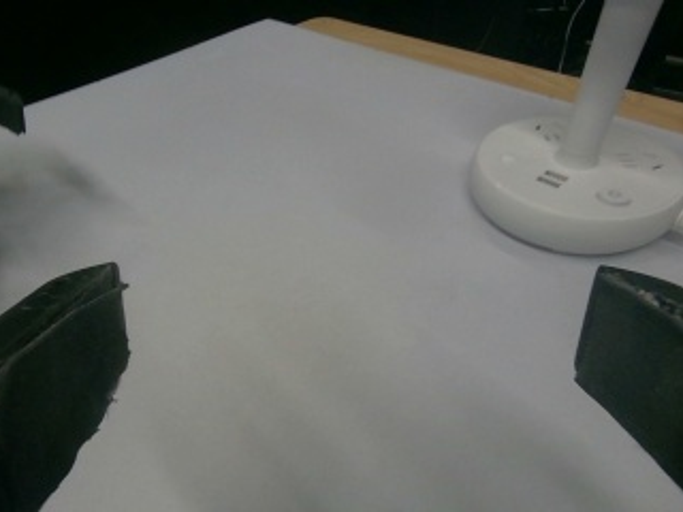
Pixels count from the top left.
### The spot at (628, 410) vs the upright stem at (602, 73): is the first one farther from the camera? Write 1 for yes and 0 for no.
0

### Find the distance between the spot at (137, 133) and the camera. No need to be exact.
Approx. 41 centimeters

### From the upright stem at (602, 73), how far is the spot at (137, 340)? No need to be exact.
Approx. 28 centimeters

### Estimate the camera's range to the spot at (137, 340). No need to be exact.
Approx. 24 centimeters

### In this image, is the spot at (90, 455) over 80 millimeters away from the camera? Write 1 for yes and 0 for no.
1

